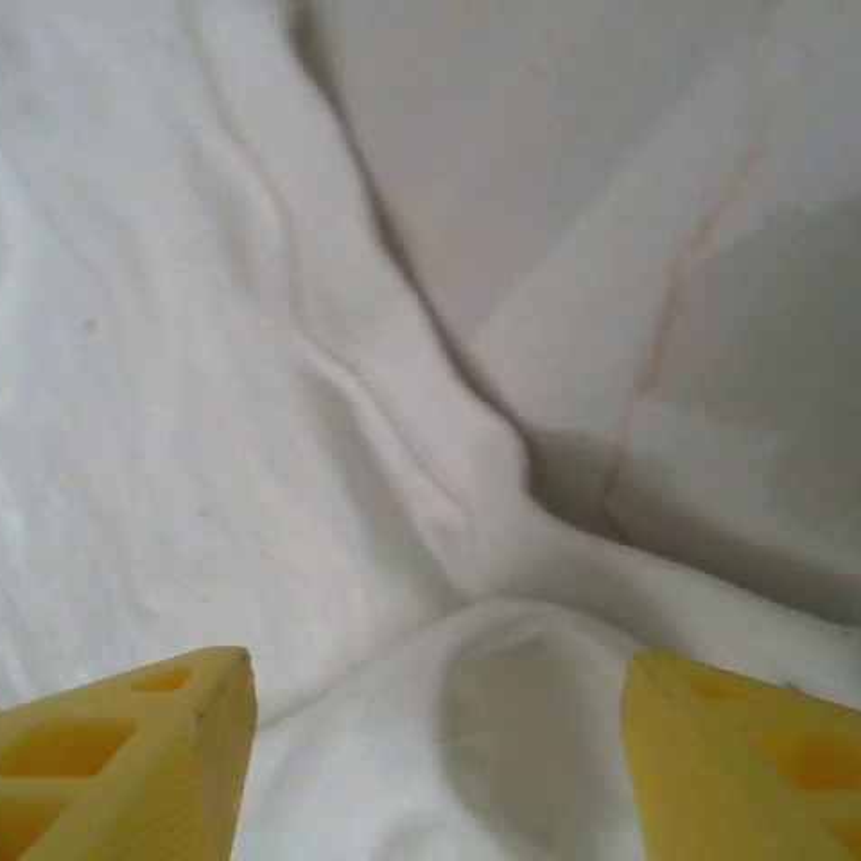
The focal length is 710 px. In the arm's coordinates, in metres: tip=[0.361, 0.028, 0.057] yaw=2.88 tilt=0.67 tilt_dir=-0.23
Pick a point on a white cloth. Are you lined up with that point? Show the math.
White cloth: pixel (183, 422)
Going straight down, the gripper lands at: (589, 536)
Gap right in the picture ≈ -0.124 m
Gap up in the picture ≈ -0.018 m (as if seen from straight overhead; perspective puts the point's pixel above the landing spot)
Picture right, in the arm's axes = (cos(yaw), sin(yaw)) = (cos(2.88), sin(2.88)) = (-0.966, 0.259)
Picture up, in the arm's axes = (-sin(yaw), cos(yaw)) = (-0.259, -0.966)
Move = gap right * picture right + gap up * picture up = -0.124 * (-0.966, 0.259) + (-0.018) * (-0.259, -0.966) = (0.124, -0.015) m
Target = tip + move = (0.361, 0.028) + (0.124, -0.015) = (0.485, 0.013) m
Distance to move = sqrt(0.124^2 + (-0.015)^2) = 0.125 m
Lined up (within 0.02 m)? 0.125 >= 0.02, so no
